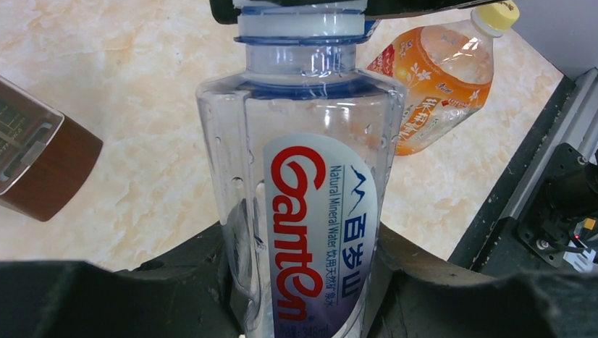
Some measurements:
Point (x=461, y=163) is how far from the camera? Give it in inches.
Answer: 16.9 in
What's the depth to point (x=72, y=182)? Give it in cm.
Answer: 29.3 cm
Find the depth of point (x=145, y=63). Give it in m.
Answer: 0.366 m
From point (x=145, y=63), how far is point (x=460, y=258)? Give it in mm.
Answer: 448 mm
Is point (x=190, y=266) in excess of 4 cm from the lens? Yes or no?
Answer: yes
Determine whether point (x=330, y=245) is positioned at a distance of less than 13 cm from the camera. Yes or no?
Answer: yes
